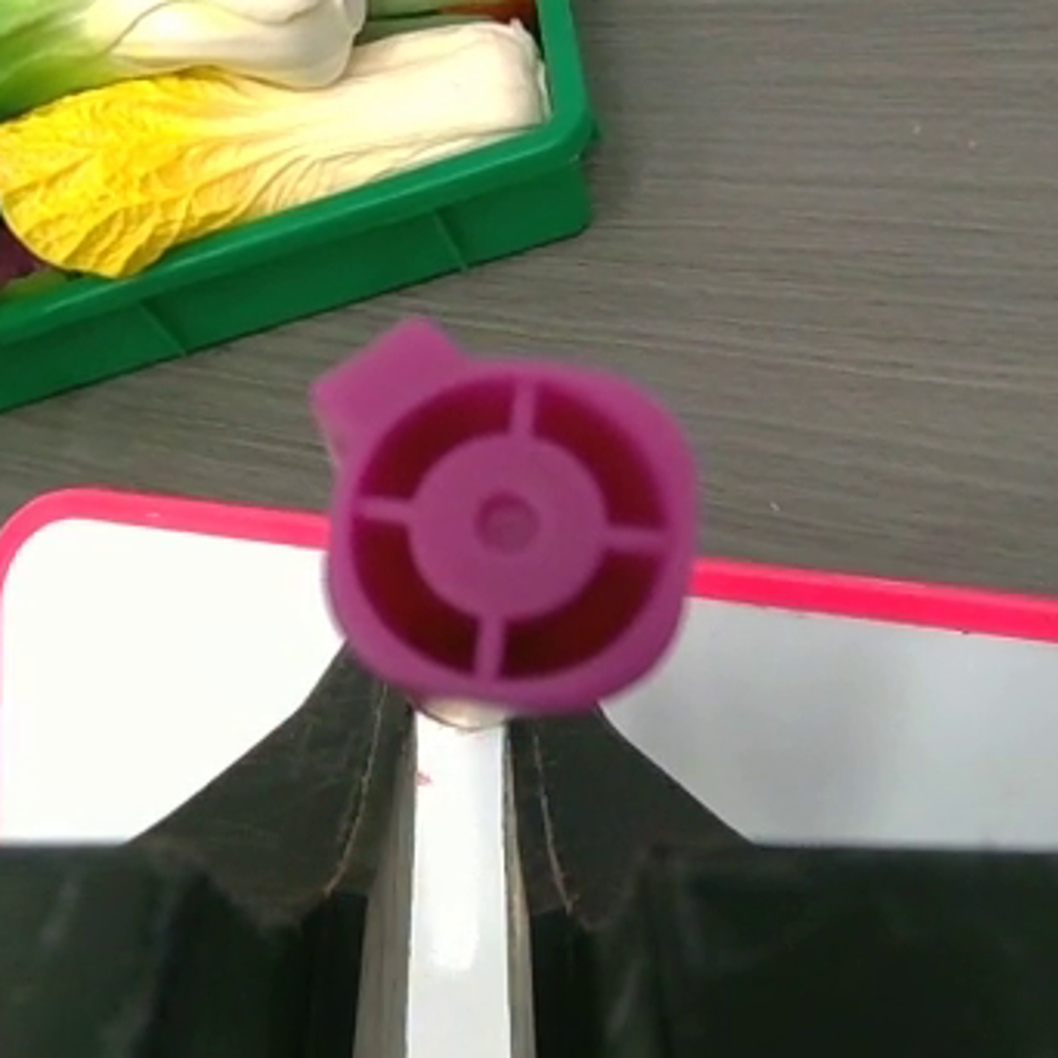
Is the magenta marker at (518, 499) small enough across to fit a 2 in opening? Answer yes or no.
yes
